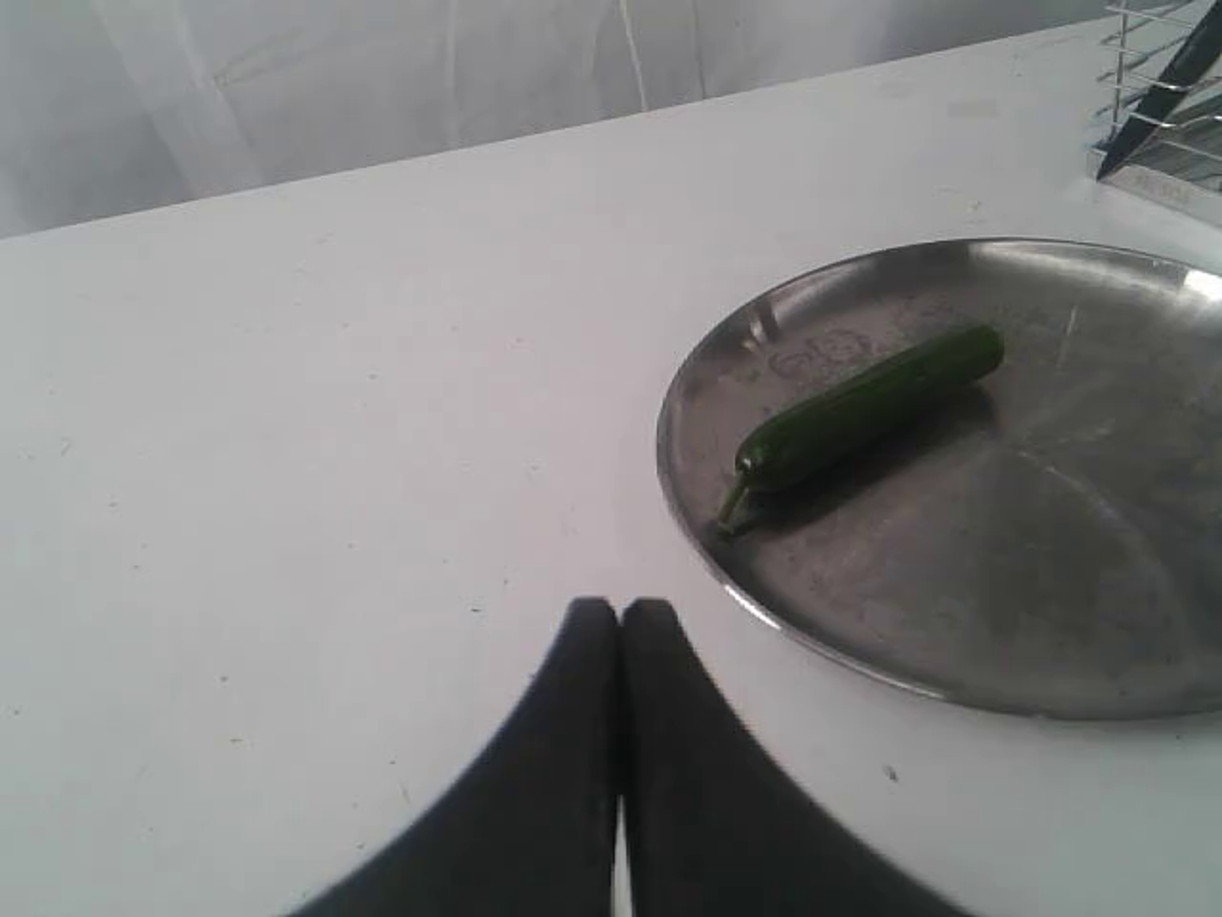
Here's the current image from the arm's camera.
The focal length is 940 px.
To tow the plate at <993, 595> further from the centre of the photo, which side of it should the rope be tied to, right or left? right
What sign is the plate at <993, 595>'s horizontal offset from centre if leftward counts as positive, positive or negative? negative
